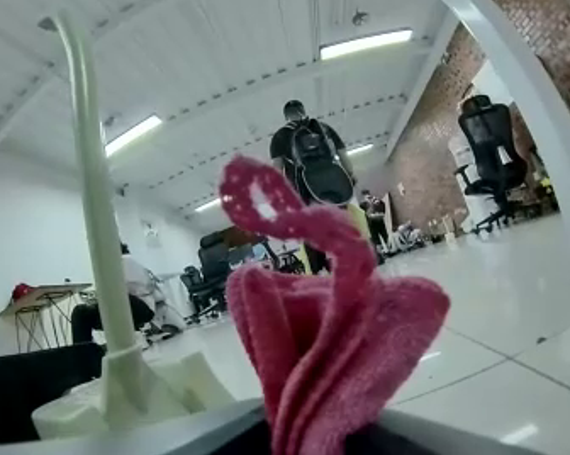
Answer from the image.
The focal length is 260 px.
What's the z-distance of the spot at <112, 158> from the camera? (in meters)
3.740 meters
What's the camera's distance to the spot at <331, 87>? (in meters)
4.070 meters
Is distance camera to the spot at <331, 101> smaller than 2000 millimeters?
no
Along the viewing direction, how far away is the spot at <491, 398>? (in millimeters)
136 millimeters
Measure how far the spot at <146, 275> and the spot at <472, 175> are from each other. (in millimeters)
3945 millimeters
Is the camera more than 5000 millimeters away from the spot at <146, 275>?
no
